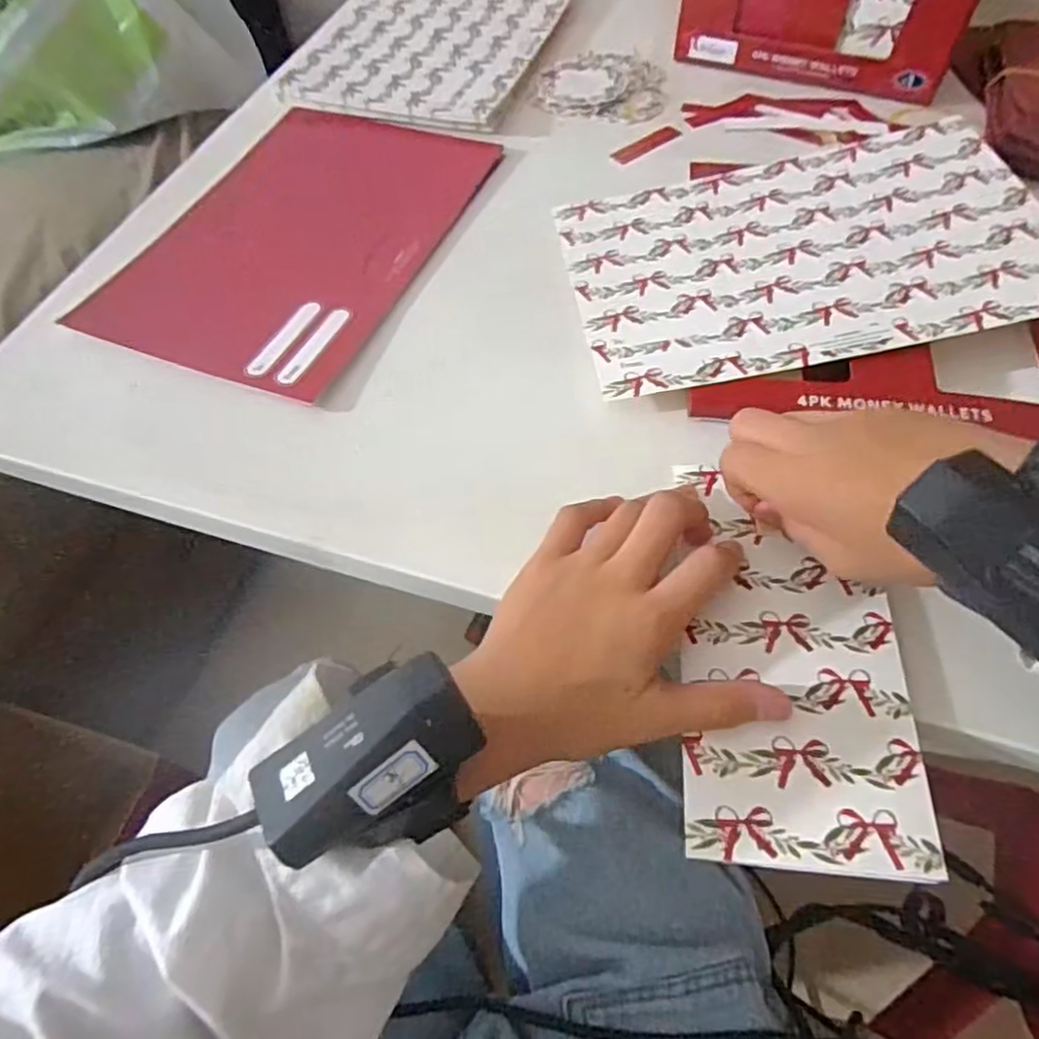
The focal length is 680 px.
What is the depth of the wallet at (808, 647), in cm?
27.9
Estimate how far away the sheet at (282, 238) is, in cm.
43.5
